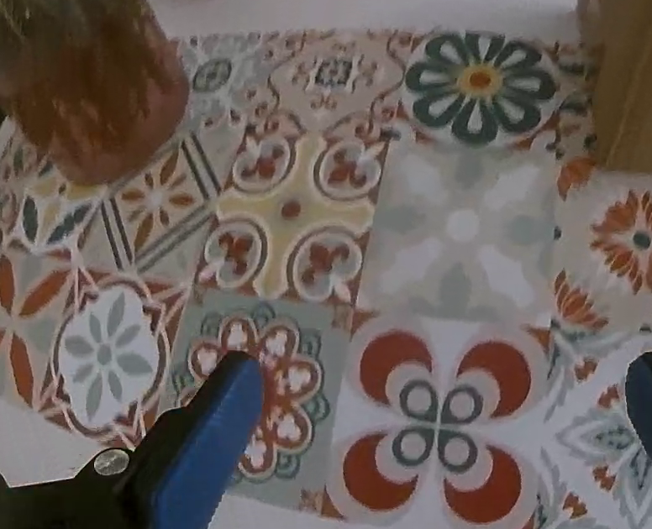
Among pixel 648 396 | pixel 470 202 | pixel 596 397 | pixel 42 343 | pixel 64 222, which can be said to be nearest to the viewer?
pixel 648 396

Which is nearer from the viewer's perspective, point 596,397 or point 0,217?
point 596,397

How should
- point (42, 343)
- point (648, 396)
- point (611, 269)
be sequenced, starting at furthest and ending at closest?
point (42, 343) → point (611, 269) → point (648, 396)

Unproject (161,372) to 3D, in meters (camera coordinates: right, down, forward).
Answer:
(-0.089, 0.057, 0.263)

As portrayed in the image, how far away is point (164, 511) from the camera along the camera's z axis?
3.00 inches

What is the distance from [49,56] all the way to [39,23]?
0.02 m

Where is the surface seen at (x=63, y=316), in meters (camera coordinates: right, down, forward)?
(-0.167, 0.035, 0.295)

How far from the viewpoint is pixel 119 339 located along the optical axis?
278 mm

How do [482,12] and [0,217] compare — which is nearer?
[482,12]

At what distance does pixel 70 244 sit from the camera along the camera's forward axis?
1.038ft

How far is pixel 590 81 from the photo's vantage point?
263 millimetres

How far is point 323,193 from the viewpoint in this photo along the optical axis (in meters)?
0.28

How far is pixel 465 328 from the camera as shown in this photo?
0.23 metres

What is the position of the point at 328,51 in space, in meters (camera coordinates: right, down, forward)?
(-0.003, -0.142, 0.328)

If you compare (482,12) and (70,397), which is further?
(482,12)

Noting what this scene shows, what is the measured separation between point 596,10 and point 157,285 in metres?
0.29

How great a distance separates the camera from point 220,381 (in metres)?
0.11

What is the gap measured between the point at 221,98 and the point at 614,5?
24.9 cm

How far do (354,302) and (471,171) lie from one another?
0.308 feet

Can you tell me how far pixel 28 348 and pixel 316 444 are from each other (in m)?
0.20

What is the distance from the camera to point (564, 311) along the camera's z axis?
22.2 centimetres

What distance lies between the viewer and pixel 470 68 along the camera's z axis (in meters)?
0.29

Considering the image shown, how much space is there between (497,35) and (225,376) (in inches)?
11.36
